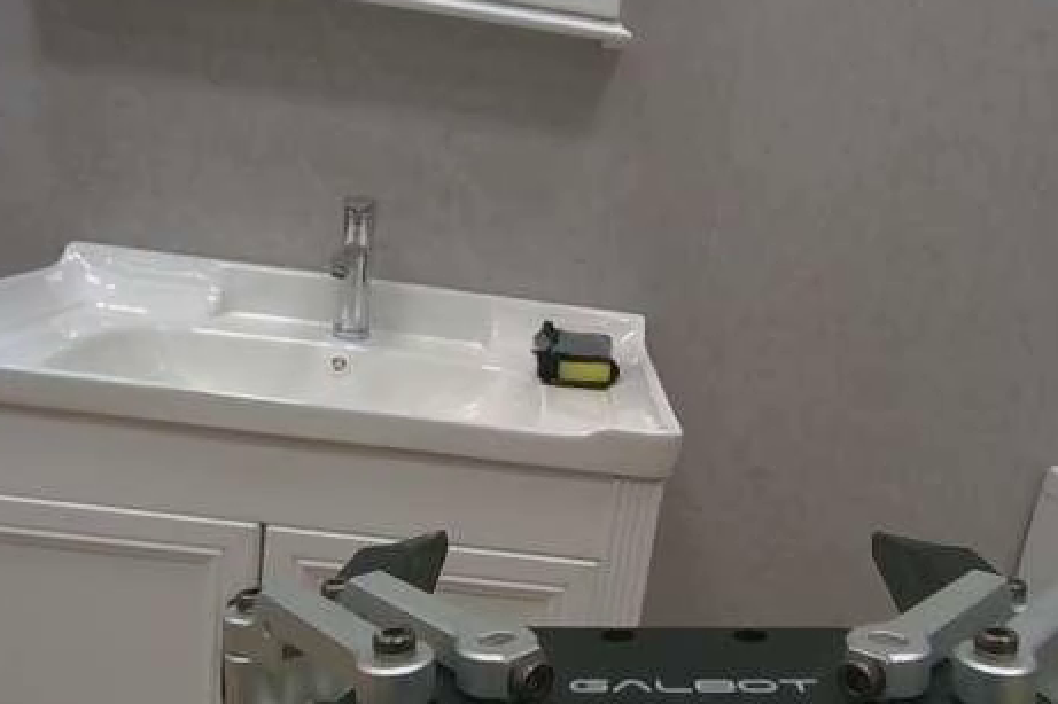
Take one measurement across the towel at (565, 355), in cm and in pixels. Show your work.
Real size ≈ 10.2 cm
Edge pixels: (534, 352), (616, 360)
Apparent size = √((616 - 534)² + (360 - 352)²) = 82 px
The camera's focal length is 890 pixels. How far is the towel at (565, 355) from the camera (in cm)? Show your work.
Depth = focal length × real size / apparent size = 890 × 10.2 / 82 = 110.7 cm
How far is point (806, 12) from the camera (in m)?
1.194
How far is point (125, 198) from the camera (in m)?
1.174
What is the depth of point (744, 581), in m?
1.379
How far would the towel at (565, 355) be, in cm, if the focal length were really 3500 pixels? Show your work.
Depth = focal length × real size / apparent size = 3500 × 10.2 / 82 = 435.4 cm
